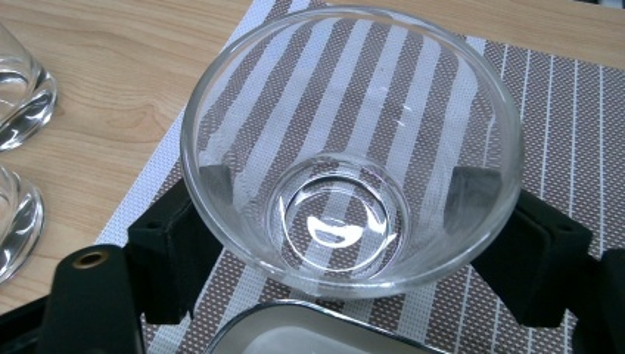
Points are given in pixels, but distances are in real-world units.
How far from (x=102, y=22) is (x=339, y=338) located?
0.24 metres

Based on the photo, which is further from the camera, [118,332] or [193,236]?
[193,236]

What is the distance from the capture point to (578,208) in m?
0.14

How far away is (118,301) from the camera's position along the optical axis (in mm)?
52

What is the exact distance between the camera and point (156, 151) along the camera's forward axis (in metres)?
0.17

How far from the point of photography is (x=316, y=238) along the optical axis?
4.98 inches

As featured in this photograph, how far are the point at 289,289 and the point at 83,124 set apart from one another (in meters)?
0.15

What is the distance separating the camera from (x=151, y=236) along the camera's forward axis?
63 mm

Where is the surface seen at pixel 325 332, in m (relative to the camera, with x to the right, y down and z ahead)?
(0.005, 0.061, 0.125)

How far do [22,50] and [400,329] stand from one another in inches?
9.09

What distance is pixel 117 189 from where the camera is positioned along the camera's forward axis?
159 mm

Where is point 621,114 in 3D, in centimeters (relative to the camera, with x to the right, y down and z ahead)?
(16.1, -3.3, 16.6)

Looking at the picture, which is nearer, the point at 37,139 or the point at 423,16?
the point at 37,139

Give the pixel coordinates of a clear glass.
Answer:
(347, 148)

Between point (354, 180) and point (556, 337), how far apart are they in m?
0.10

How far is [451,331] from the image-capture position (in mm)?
126

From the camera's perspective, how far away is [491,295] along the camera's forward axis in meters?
0.13

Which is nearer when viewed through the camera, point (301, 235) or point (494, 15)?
point (301, 235)
